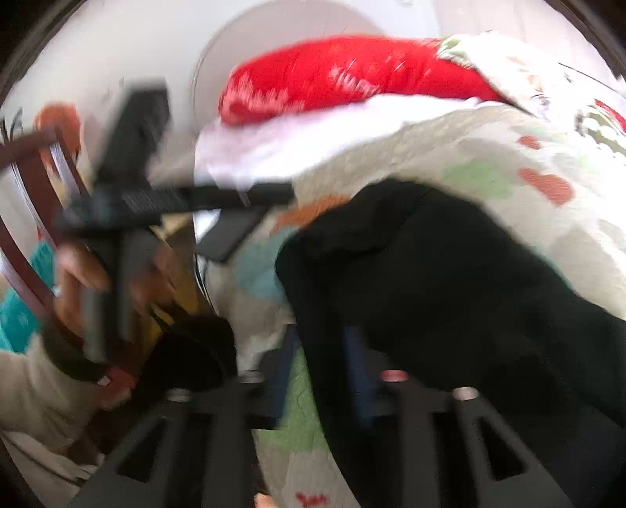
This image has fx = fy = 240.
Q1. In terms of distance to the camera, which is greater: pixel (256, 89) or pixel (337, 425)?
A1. Pixel (256, 89)

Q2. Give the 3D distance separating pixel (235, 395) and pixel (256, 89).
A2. 0.825 m

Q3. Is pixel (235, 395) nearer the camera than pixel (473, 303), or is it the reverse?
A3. Pixel (235, 395)

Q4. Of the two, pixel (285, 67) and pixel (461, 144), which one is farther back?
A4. Pixel (285, 67)

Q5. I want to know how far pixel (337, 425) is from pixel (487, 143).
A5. 0.426 m

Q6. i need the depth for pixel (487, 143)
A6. 0.279 m

